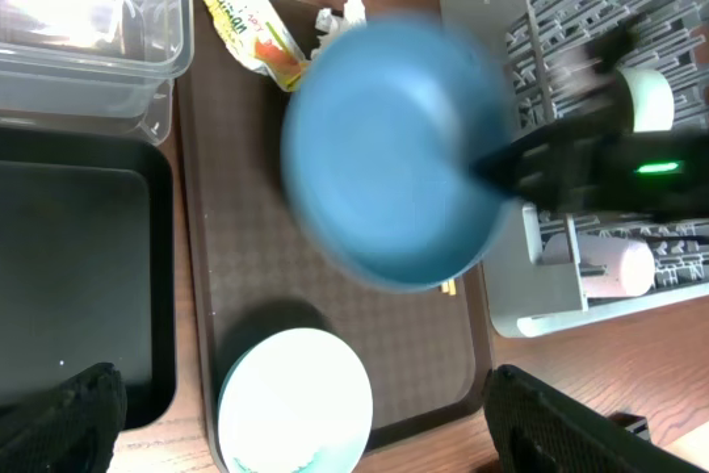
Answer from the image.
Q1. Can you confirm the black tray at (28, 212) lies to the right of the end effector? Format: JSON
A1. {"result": false}

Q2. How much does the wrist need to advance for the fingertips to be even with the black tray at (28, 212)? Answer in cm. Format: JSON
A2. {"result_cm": 18.8}

